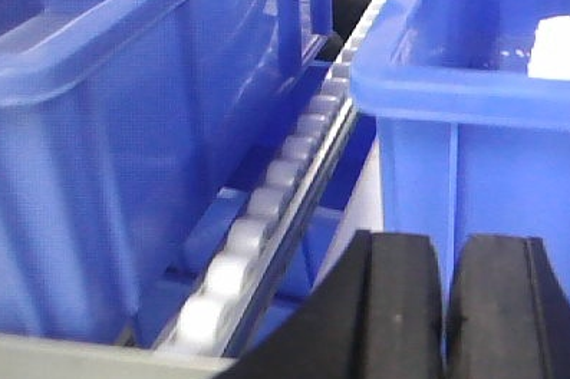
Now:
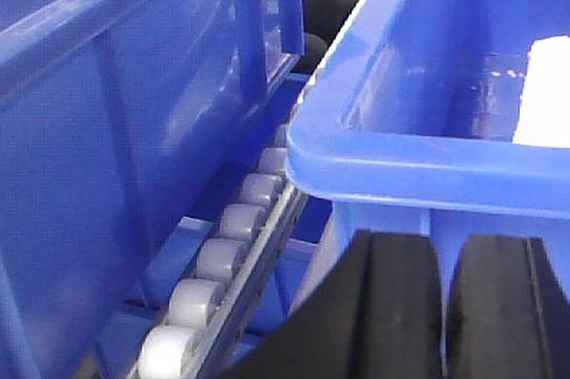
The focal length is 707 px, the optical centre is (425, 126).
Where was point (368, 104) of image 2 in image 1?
[407, 53]
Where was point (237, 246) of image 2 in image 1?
[281, 195]
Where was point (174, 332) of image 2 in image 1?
[234, 258]
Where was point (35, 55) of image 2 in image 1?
[138, 16]
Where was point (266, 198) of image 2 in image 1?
[304, 157]
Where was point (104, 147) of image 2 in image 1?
[178, 100]
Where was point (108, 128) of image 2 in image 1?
[182, 84]
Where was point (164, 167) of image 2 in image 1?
[221, 124]
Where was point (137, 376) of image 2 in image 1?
[204, 293]
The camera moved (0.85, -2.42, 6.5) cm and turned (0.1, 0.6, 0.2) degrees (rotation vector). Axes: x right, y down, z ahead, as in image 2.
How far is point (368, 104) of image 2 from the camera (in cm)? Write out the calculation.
Match in image 1: (407, 53)
Lens distortion: small
Corrected for the turn = (407, 53) rotated by (-0.1, -0.6, -0.2) degrees = (399, 54)
Shift in y = 54 - 104 = -50 px
Pixels from centre = 54 - 126 = -72 px
Depth = (focal length * move down - pixels from centre * move ahead) / shift = (707 * (-2.42) - (-72) * 6.5) / (-50) = (-1710.94 - (-468)) / (-50) = -1242.94 / (-50) = 24.9 cm
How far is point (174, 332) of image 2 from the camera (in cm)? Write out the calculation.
Match in image 1: (234, 258)
Lens distortion: small
Corrected for the turn = (234, 258) rotated by (-0.1, -0.6, -0.2) degrees = (226, 260)
Shift in y = 260 - 332 = -72 px
Pixels from centre = 260 - 126 = 134 px
Depth = (focal length * move down - pixels from centre * move ahead) / shift = (707 * (-2.42) - 134 * 6.5) / (-72) = (-1710.94 - 871) / (-72) = -2581.94 / (-72) = 35.9 cm
